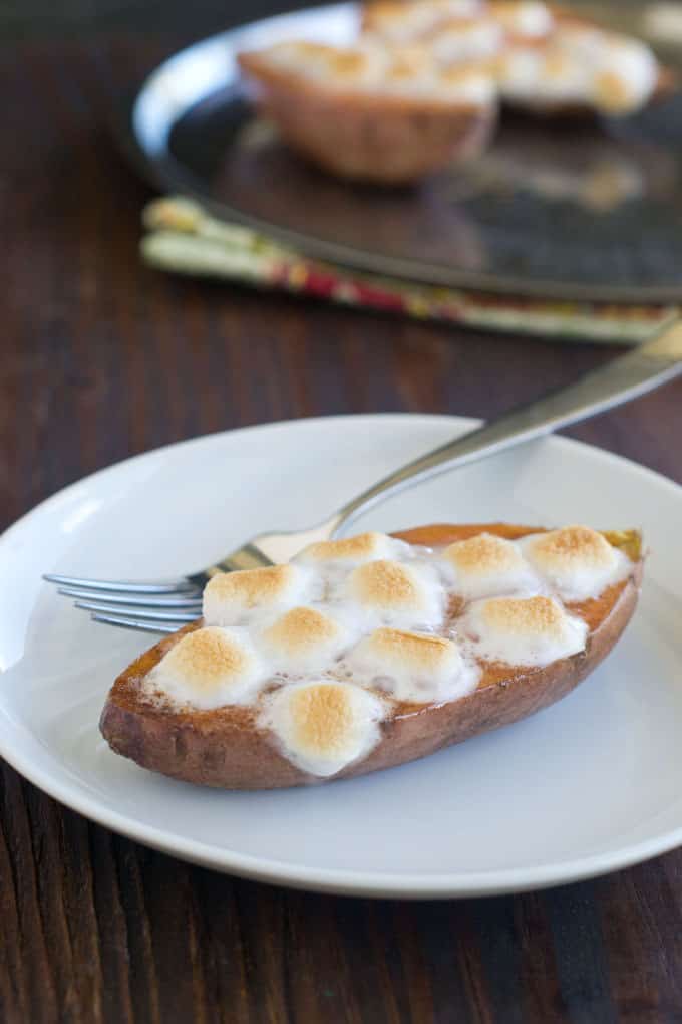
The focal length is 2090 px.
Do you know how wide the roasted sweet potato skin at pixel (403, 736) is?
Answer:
about 2.1 in
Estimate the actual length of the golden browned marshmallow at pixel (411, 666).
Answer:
about 1.2 in
